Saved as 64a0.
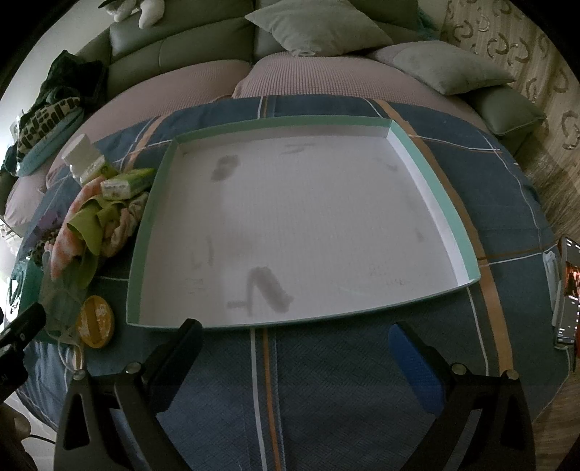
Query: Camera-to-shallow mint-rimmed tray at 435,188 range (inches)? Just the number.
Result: 7.4
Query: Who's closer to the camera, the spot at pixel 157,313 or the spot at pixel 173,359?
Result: spot at pixel 173,359
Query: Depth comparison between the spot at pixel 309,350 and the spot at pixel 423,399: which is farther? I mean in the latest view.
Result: spot at pixel 309,350
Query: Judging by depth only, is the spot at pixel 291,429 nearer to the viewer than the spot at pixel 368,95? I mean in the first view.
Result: yes
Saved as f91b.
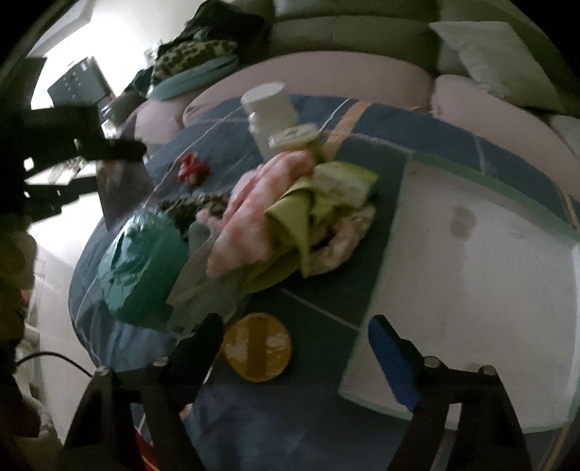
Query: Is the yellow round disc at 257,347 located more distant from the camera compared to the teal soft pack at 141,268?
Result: yes
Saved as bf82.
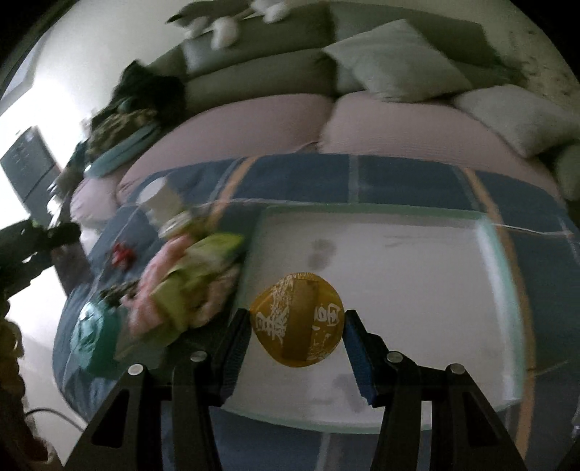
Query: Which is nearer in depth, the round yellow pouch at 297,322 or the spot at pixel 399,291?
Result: round yellow pouch at 297,322
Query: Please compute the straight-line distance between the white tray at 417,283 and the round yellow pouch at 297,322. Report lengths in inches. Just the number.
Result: 6.2
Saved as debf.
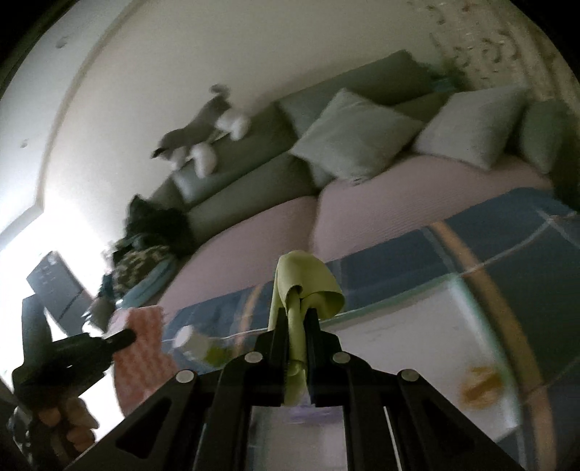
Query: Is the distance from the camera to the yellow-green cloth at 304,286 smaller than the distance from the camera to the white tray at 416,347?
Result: yes
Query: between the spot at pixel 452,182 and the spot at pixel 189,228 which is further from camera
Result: spot at pixel 189,228
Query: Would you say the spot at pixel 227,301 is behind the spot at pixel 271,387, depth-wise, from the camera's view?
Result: yes
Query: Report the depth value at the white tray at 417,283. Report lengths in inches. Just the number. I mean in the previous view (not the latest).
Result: 8.0
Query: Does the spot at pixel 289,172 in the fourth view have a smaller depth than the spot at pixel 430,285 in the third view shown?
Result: no
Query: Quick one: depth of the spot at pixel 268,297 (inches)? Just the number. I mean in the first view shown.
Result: 6.4
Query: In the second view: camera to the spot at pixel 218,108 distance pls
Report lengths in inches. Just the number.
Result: 15.4
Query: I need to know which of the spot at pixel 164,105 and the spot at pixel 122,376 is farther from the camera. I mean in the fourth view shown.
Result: spot at pixel 164,105
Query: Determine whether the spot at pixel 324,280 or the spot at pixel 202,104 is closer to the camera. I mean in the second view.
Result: spot at pixel 324,280
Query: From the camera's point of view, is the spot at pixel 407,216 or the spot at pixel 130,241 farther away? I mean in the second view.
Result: spot at pixel 407,216
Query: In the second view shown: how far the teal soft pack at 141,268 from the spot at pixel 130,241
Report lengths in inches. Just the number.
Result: 1.2
